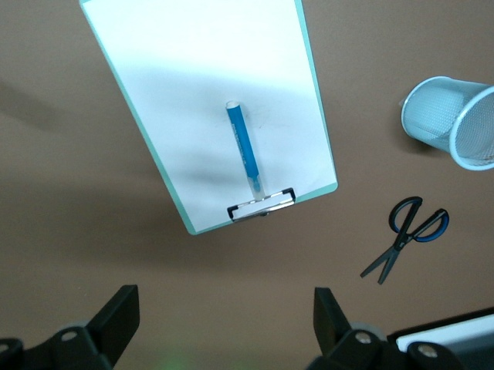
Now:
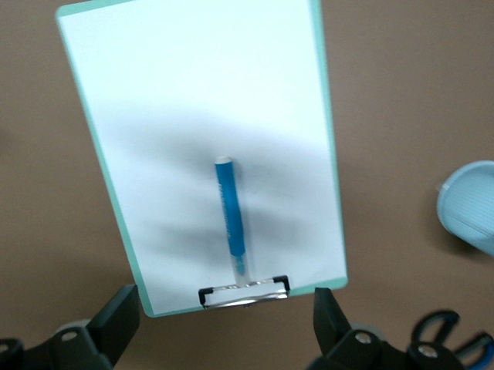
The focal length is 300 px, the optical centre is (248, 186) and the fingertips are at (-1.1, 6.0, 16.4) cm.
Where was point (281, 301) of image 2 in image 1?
[290, 207]
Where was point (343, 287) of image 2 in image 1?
[335, 190]
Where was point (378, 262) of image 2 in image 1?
[359, 167]
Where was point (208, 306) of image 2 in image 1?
[235, 219]
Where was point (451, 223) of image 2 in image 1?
[411, 129]
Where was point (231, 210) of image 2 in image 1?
[244, 143]
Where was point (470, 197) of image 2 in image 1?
[425, 108]
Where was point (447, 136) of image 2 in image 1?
[405, 61]
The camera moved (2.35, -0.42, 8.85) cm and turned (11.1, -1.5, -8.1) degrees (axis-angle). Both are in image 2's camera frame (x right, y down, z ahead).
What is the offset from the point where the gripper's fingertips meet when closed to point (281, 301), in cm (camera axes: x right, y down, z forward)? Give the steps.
Same point in image 1: (290, 207)
Lens distortion: small
Without the rotation = (290, 207) rotated by (-11.1, 1.5, 8.1) degrees = (292, 274)
Disparity in y = 274 - 301 = -27 px
Pixels from centre = 274 - 186 = 88 px
Depth = (focal length × move down - pixels from centre × move ahead) / disparity = (300 × (-0.42) - 88 × 8.85) / (-27) = (-126 - 778.8) / (-27) = -904.8 / (-27) = 33.5 cm
Right of the camera ≈ 3.7 cm
Down from the camera ≈ 13.0 cm
Offset = (right, down, depth) - fingertips = (3.7, 13.0, 33.5) - (-1.1, 6.0, 16.4) = (4.8, 7.0, 17.1) cm
If I closed now, would that point be between the fingertips? no
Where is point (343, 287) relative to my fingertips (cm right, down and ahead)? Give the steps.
Same point in image 1: (335, 190)
Lens distortion: small
Without the rotation = (335, 190) rotated by (-11.1, 1.5, 8.1) degrees = (340, 262)
Disparity in y = 262 - 287 = -25 px
Pixels from centre = 262 - 186 = 76 px
Depth = (focal length × move down - pixels from centre × move ahead) / disparity = (300 × (-0.42) - 76 × 8.85) / (-25) = (-126 - 672.6) / (-25) = -798.6 / (-25) = 31.9 cm
Right of the camera = (x - centre x) × depth / focal length = (343 - 248) × 31.9 / 300 = 10.1 cm
Down from the camera = (y - centre y) × depth / focal length = (287 - 186) × 31.9 / 300 = 10.7 cm
Offset = (right, down, depth) - fingertips = (10.1, 10.7, 31.9) - (-1.1, 6.0, 16.4) = (11.2, 4.7, 15.5) cm
If I closed now, would that point be between the fingertips? no
